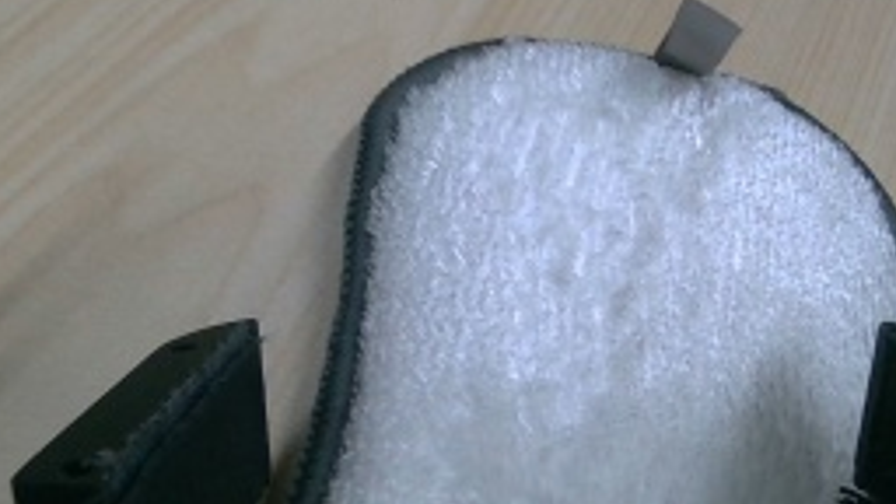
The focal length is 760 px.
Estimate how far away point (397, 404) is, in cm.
9.6
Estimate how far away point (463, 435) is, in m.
0.10
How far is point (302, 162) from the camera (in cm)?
13.4
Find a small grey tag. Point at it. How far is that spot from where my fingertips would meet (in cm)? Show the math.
Where the fingertips would meet: at (562, 362), depth ≈ 11.4 cm
Small grey tag: at (701, 33), depth ≈ 13.6 cm
Ahead = object depth - fingertip depth = 13.6 - 11.4 = 2.2 cm
Right of the fingertips ≈ 2.7 cm
Down from the fingertips ≈ -5.8 cm
Straight-line distance = √(ahead² + right² + down²) = √(2.2² + 2.7² + (-5.8)²) = 6.8 cm
